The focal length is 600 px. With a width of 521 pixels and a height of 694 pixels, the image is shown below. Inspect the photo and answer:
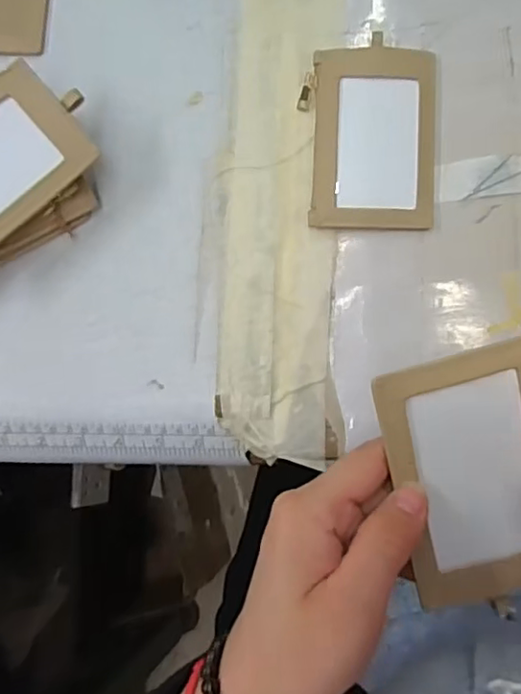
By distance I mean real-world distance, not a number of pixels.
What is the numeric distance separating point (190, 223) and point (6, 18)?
0.19m

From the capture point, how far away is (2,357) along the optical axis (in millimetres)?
388

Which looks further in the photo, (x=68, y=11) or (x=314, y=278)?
(x=68, y=11)

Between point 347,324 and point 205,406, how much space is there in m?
0.10

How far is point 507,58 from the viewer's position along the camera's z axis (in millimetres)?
357

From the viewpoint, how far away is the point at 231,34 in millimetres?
396

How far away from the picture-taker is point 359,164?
0.36 metres

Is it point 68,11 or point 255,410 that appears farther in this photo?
point 68,11

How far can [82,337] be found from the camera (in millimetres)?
382

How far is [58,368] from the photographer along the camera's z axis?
0.38 m

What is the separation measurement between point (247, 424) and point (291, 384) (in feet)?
0.12

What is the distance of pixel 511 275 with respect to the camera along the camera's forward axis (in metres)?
0.35

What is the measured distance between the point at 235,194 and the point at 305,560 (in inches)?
9.27

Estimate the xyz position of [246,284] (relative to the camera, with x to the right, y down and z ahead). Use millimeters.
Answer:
(-7, -37, 370)

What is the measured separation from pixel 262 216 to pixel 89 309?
12.1cm

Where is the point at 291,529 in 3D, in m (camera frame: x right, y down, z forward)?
(0.013, 0.071, 0.231)

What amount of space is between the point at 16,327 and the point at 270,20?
251mm

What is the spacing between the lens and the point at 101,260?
38.8 centimetres

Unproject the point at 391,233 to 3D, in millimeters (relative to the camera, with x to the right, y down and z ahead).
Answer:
(82, -68, 361)

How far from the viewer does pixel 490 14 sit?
0.36 metres
